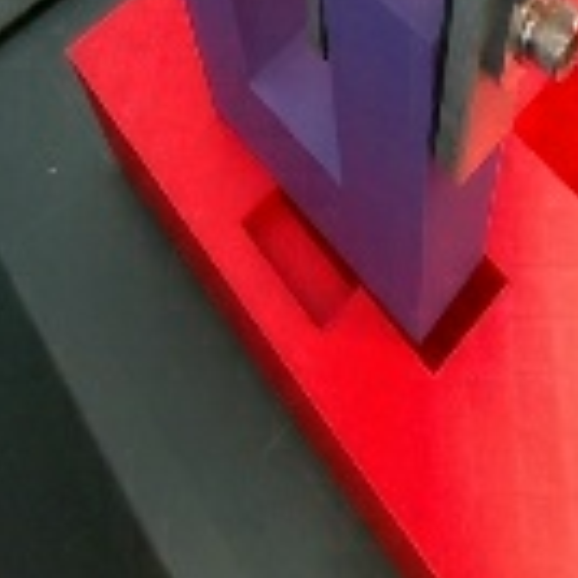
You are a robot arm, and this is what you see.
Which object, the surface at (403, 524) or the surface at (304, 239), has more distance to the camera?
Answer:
surface at (304, 239)
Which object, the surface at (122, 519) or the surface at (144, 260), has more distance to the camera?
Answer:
surface at (144, 260)
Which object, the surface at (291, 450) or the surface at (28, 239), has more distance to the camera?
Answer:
surface at (28, 239)
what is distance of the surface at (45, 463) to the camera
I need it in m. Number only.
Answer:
0.229
